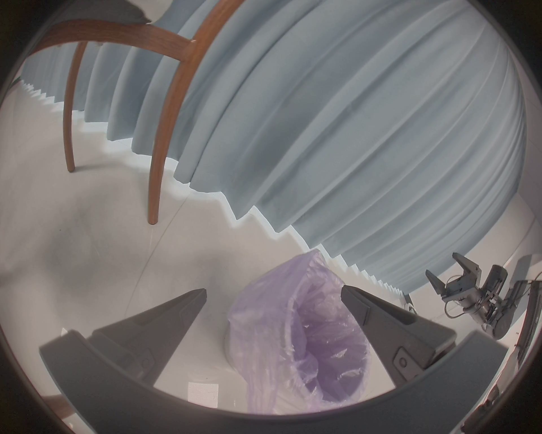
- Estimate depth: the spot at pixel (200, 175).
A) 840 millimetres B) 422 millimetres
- B) 422 millimetres
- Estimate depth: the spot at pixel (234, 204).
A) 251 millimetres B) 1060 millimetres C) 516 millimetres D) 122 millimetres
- C) 516 millimetres
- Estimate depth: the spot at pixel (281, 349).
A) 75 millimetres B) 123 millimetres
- B) 123 millimetres
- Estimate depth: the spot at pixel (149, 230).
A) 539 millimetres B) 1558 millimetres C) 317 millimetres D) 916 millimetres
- C) 317 millimetres
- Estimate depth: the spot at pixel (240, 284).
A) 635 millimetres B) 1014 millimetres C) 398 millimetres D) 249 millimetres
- C) 398 millimetres
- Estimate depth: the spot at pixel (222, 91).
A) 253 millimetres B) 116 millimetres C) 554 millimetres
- A) 253 millimetres
